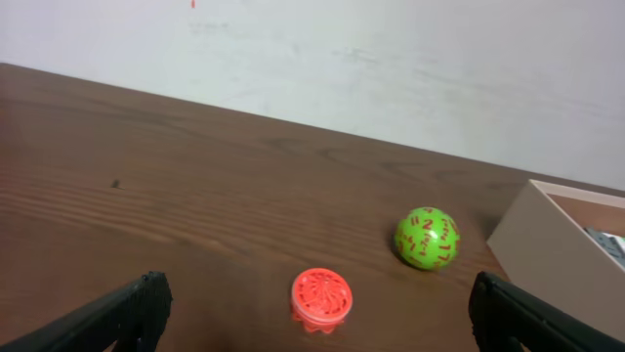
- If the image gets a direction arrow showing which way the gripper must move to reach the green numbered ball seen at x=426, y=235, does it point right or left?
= right
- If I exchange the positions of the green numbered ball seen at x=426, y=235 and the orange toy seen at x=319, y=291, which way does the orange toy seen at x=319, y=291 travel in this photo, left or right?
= right
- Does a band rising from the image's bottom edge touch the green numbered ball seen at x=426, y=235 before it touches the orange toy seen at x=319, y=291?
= no
